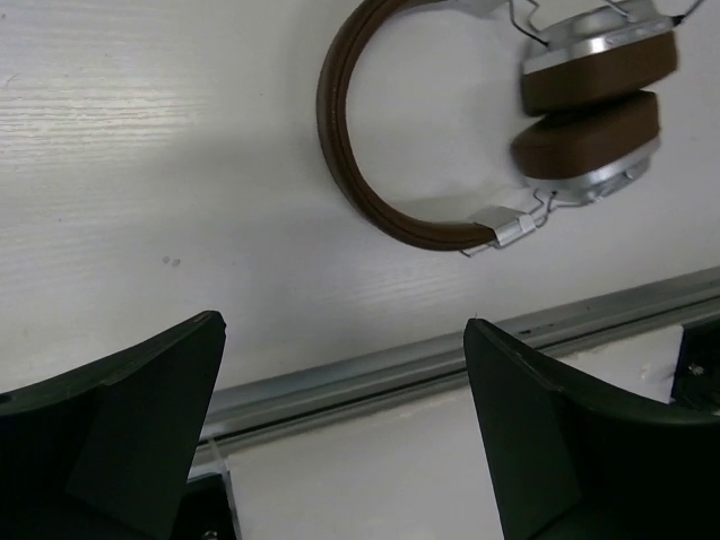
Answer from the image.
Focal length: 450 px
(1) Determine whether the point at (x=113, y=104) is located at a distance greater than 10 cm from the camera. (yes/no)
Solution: Yes.
